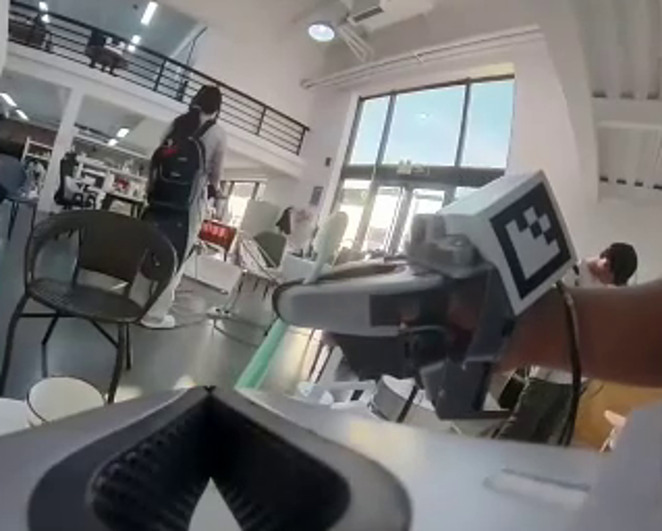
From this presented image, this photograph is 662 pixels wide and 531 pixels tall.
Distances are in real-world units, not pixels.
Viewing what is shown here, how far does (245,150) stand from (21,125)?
4.550 meters

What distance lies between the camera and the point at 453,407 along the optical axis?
0.218 m

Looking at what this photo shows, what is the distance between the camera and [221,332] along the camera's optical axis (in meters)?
2.258

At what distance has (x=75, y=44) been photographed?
3.491 meters

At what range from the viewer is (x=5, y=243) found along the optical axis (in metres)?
1.849

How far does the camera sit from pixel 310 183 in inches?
282.38

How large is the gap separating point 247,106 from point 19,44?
15.415 feet

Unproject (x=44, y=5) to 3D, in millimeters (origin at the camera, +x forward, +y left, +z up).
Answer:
(2832, 4590, 4749)

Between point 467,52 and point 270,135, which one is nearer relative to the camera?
point 467,52

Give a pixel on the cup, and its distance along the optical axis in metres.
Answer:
(63, 395), 0.216 metres

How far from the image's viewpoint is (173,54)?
16.163ft

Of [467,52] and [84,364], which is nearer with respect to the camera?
[84,364]

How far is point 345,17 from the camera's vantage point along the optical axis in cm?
509.2

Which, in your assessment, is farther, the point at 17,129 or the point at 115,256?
the point at 17,129

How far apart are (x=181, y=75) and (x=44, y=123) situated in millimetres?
2854

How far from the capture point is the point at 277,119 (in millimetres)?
6662

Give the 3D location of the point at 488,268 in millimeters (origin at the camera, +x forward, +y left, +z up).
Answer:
(191, -93, -3)

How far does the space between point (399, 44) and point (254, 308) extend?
18.422 feet
